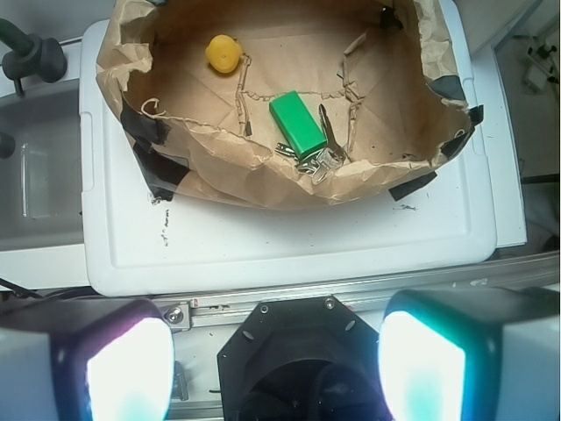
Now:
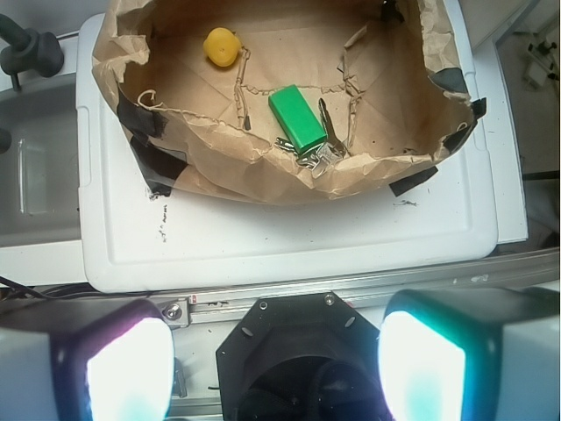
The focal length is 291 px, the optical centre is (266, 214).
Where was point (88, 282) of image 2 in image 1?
[90, 286]
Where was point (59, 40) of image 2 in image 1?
[62, 46]
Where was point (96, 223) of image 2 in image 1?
[99, 227]
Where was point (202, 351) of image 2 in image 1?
[204, 354]
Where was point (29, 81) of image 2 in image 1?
[32, 86]
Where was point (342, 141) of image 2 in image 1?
[342, 146]
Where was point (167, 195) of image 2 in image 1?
[169, 199]
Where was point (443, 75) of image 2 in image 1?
[441, 83]
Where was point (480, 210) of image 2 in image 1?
[479, 214]
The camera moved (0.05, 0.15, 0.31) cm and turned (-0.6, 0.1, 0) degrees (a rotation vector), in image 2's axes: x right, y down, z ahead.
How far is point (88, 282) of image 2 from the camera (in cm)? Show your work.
Same point in image 1: (90, 286)
Lens distortion: too large to triangulate
Estimated depth ≈ 28.8 cm
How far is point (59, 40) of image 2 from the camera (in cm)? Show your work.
Same point in image 1: (62, 46)
Lens distortion: too large to triangulate
Estimated depth ≈ 30.1 cm
